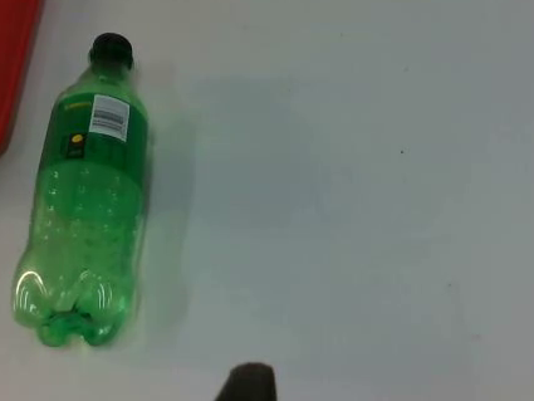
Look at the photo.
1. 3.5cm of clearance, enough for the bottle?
no
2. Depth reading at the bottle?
roughly 42.0cm
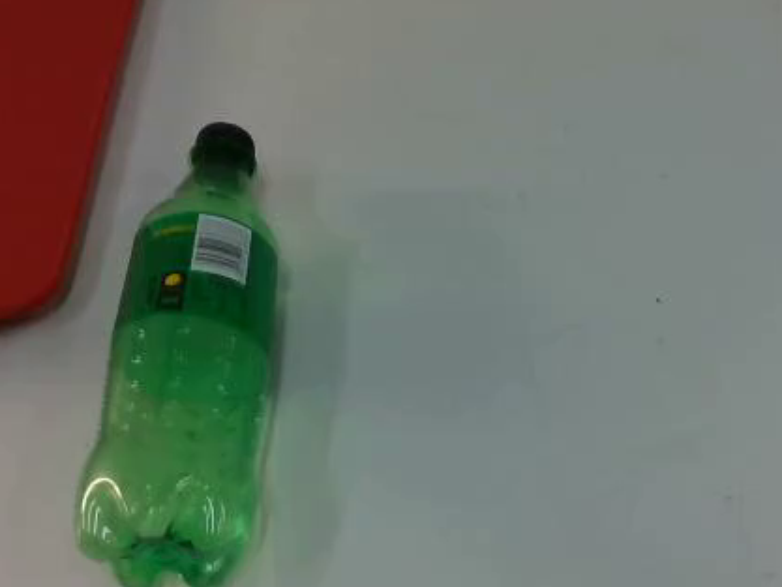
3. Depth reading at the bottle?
roughly 42.4cm
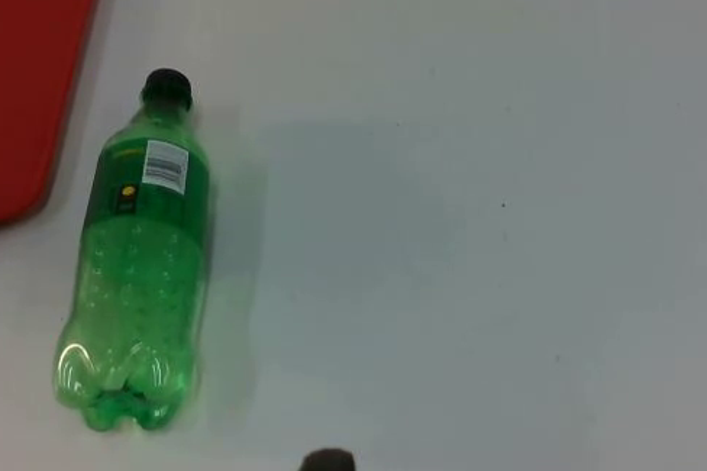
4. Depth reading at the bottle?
roughly 41.9cm
